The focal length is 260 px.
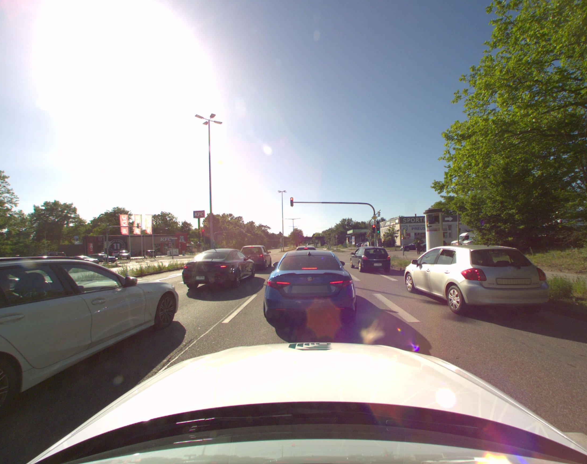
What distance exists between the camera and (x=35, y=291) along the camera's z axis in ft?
13.5

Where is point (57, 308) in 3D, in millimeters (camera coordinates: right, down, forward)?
(-2574, 829, 2943)

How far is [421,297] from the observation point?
7.21 m

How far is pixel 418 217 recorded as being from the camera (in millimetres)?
53727

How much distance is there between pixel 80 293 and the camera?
328 centimetres

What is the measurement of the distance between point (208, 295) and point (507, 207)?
1536 cm

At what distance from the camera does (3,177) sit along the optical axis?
75.7 feet

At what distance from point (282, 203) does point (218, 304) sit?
5612 cm

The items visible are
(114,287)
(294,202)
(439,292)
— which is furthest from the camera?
(294,202)

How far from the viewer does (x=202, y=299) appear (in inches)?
301

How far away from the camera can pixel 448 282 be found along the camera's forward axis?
5.72m

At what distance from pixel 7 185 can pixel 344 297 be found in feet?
106

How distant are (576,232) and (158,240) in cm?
8151

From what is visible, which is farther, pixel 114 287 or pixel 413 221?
pixel 413 221

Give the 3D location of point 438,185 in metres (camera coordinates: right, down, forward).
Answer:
(13.64, -4.27, 23.81)

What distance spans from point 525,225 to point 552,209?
231cm

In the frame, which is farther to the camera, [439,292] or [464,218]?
[464,218]

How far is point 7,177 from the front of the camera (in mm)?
23737

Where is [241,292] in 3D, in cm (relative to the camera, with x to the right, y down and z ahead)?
(-166, 196, 846)

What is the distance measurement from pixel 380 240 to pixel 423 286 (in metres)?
49.6

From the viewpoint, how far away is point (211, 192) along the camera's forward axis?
26.7 m

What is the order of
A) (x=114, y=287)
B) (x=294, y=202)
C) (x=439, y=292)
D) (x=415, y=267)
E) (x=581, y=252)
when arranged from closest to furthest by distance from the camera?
1. (x=114, y=287)
2. (x=439, y=292)
3. (x=415, y=267)
4. (x=581, y=252)
5. (x=294, y=202)

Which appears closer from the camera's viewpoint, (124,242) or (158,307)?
(158,307)
